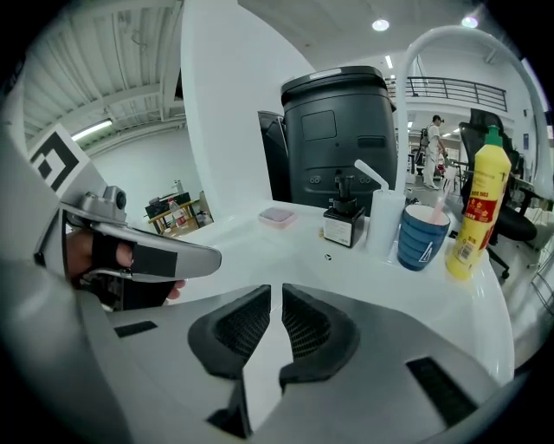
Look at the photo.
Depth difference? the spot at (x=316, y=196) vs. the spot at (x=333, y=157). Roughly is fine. Just about 5 inches.
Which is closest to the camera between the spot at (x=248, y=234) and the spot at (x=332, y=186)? The spot at (x=248, y=234) is nearer.
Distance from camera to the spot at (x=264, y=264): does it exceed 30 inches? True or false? False
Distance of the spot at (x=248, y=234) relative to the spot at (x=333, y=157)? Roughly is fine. ~19 inches
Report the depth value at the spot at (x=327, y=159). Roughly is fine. The spot at (x=327, y=159) sits about 21 inches away.
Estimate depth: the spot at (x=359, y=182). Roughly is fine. Estimated at 20 inches.
